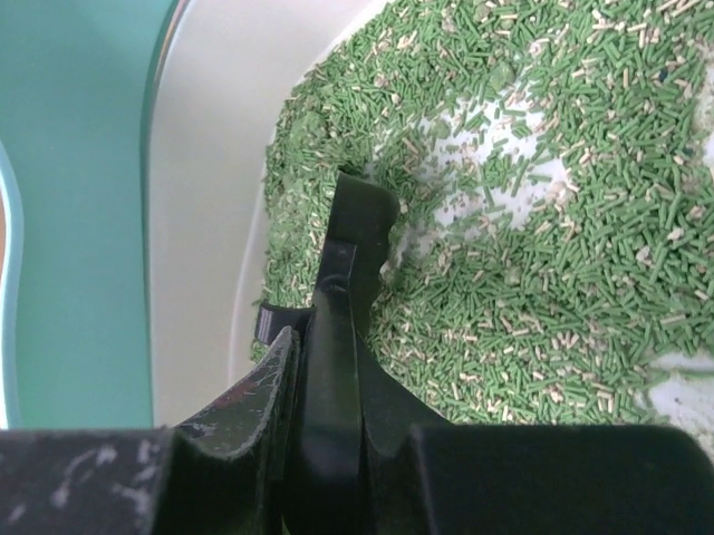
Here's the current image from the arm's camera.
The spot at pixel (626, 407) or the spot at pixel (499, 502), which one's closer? The spot at pixel (499, 502).
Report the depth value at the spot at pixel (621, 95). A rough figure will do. Roughly 16 centimeters from the viewpoint.
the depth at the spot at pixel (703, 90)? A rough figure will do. The depth is 15 centimeters.
